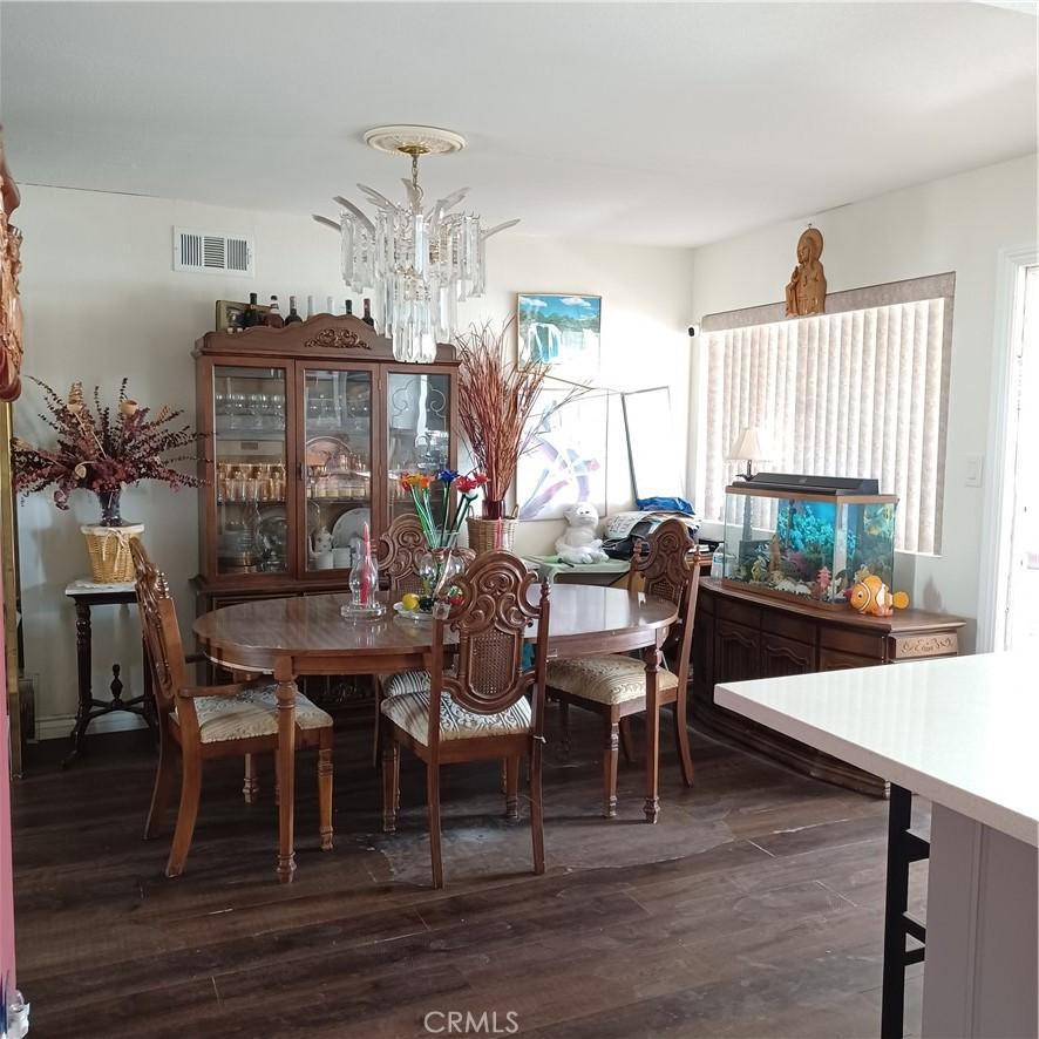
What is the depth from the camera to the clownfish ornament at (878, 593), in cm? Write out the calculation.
Edge pixels: (848, 597), (909, 598)
True size across the line of sight ≈ 24.8 cm
Size in pixels = √((909 − 848)² + (598 − 597)²) = 61 px
Focal length ≈ 960 px
Depth = focal length × true size ÷ size in pixels = 960 × 24.8 ÷ 61 = 390.3 cm
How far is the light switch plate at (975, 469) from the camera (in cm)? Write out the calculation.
Edge pixels: (975, 455), (973, 488)
True size across the line of sight ≈ 13.6 cm
Size in pixels = √((975 − 973)² + (488 − 455)²) = 33 px
Depth = focal length × true size ÷ size in pixels = 960 × 13.6 ÷ 33 = 395.6 cm
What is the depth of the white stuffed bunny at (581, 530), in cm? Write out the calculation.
Edge pixels: (581, 502), (581, 564)
True size across the line of sight ≈ 34.0 cm
Size in pixels = 564 − 502 = 62 px
Depth = focal length × true size ÷ size in pixels = 960 × 34.0 ÷ 62 = 526.5 cm
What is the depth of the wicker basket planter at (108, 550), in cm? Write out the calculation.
Edge pixels: (80, 529), (144, 529)
True size across the line of sight ≈ 27.0 cm
Size in pixels = 144 − 80 = 64 px
Depth = focal length × true size ÷ size in pixels = 960 × 27.0 ÷ 64 = 405.0 cm
